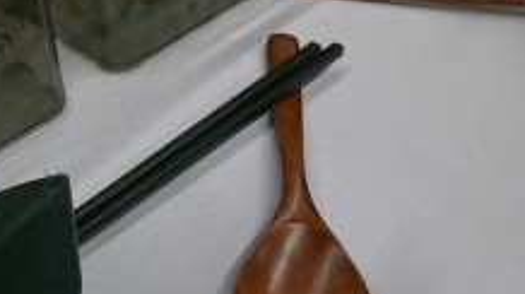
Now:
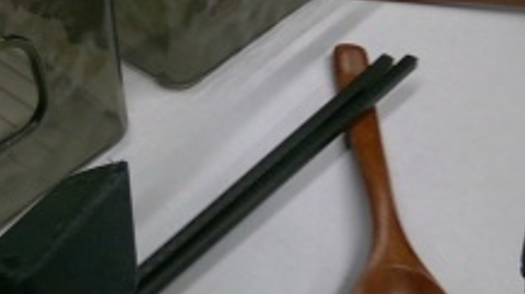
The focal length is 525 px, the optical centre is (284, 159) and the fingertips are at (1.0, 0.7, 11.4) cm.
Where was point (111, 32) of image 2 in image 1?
[44, 10]
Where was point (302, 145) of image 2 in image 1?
[224, 120]
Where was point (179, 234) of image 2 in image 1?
[101, 194]
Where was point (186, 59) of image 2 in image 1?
[126, 44]
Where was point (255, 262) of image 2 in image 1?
[172, 221]
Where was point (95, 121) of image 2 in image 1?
[32, 95]
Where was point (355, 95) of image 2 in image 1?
[280, 77]
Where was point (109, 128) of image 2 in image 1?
[47, 103]
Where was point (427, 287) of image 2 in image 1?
[324, 242]
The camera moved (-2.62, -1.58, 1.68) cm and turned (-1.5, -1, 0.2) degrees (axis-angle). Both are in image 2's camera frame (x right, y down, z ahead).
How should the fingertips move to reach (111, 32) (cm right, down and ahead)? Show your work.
Same point in image 1: (44, 10)
Lens distortion: small
Without the rotation = (44, 10) rotated by (1.5, 1, -0.2) degrees = (53, -3)
Shift in x = 53 - 111 = -58 px
Pixels from centre = 53 - 284 = -231 px
Depth = (focal length × move right - pixels from centre × move ahead) / shift = (525 × (-2.62) - (-231) × 1.68) / (-58) = (-1375.5 - (-388.08)) / (-58) = -987.42 / (-58) = 17.0 cm
Right of the camera = (x - centre x) × depth / focal length = (111 - 284) × 17.0 / 525 = -5.6 cm
Down from the camera = (y - centre y) × depth / focal length = (32 - 159) × 17.0 / 525 = -4.1 cm
From the fingertips = (right, down, depth) - fingertips = (-5.6, -4.1, 17.0) - (1.0, 0.7, 11.4) = (-6.6, -4.8, 5.6) cm
Between the fingers? no
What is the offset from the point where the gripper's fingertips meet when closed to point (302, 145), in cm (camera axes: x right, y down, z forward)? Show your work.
Same point in image 1: (224, 120)
Lens distortion: small
Without the rotation = (224, 120) rotated by (1.5, 1, -0.2) degrees = (233, 106)
Shift in x = 233 - 302 = -69 px
Pixels from centre = 233 - 284 = -51 px
Depth = (focal length × move right - pixels from centre × move ahead) / shift = (525 × (-2.62) - (-51) × 1.68) / (-69) = (-1375.5 - (-85.68)) / (-69) = -1289.82 / (-69) = 18.7 cm
Right of the camera = (x - centre x) × depth / focal length = (302 - 284) × 18.7 / 525 = 0.6 cm
Down from the camera = (y - centre y) × depth / focal length = (145 - 159) × 18.7 / 525 = -0.5 cm
From the fingertips = (right, down, depth) - fingertips = (0.6, -0.5, 18.7) - (1.0, 0.7, 11.4) = (-0.4, -1.2, 7.3) cm
Between the fingers? no
